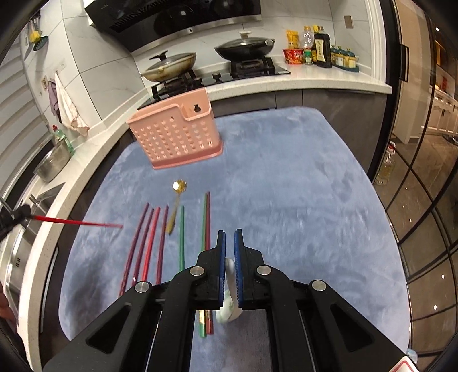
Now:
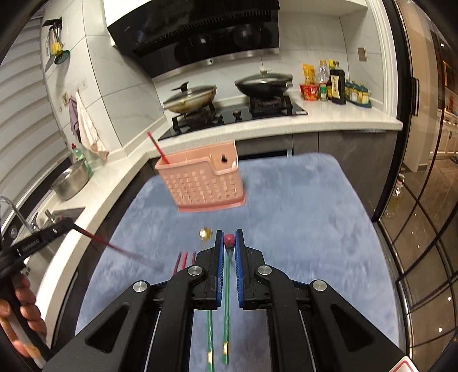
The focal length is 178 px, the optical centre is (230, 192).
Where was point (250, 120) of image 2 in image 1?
[230, 80]
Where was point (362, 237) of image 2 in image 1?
[355, 183]
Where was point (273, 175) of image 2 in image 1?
[252, 126]
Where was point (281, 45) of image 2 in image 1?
[263, 12]
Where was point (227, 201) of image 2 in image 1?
[202, 151]
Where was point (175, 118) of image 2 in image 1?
[154, 86]
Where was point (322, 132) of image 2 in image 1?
[306, 89]
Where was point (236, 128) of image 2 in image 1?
[215, 88]
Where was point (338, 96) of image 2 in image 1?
[323, 60]
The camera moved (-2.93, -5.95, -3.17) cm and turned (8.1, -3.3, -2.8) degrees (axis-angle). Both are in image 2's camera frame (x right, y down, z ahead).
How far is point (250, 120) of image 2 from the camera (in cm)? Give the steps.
In image 1: (230, 80)
Lens distortion: too large to triangulate
Depth by eye ≈ 76.2 cm
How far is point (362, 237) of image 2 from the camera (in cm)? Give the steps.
In image 1: (355, 183)
Lens distortion: too large to triangulate
Depth by eye ≈ 28.3 cm
